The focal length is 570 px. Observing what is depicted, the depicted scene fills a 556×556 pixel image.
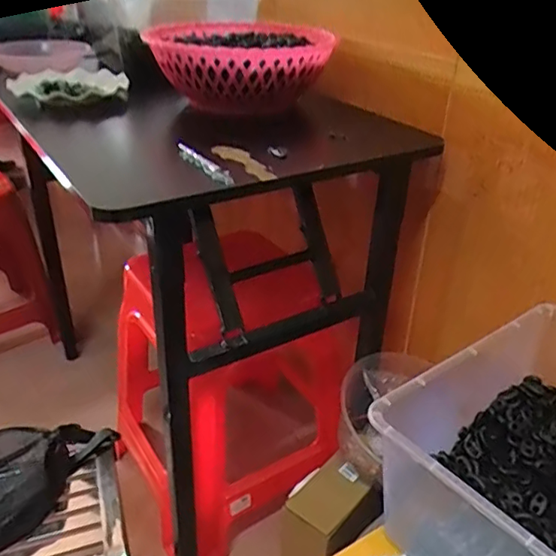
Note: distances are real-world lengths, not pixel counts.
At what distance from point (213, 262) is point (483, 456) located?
40.7cm

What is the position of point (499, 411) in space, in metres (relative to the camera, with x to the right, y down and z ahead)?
(0.231, 0.139, 0.597)

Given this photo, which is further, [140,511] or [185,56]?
[140,511]

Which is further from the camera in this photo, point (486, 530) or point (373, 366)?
point (373, 366)

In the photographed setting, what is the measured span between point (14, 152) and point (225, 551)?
2.188 meters

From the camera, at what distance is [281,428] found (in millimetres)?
1340

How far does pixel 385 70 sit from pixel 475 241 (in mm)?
301

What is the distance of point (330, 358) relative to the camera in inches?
40.50

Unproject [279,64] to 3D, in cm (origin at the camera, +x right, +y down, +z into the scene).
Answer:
(0.2, -30.7, 82.2)

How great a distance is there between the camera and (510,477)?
0.556 metres

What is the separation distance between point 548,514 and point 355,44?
2.336ft

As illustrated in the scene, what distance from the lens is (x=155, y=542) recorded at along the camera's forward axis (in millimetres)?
1094

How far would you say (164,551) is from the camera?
1.094 meters

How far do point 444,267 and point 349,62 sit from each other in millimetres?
366

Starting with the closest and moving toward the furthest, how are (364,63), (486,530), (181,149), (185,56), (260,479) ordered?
(486,530), (181,149), (185,56), (364,63), (260,479)

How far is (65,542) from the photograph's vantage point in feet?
2.464

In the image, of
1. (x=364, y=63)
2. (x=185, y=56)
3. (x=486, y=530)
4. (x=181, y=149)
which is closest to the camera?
(x=486, y=530)

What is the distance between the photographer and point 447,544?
1.696 ft

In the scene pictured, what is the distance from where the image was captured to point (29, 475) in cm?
79.7

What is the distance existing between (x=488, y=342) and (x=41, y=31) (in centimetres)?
139.3

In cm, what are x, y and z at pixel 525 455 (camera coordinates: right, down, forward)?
(24.3, 17.4, 56.0)

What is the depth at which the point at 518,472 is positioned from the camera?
557mm

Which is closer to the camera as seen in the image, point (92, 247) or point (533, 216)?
point (533, 216)
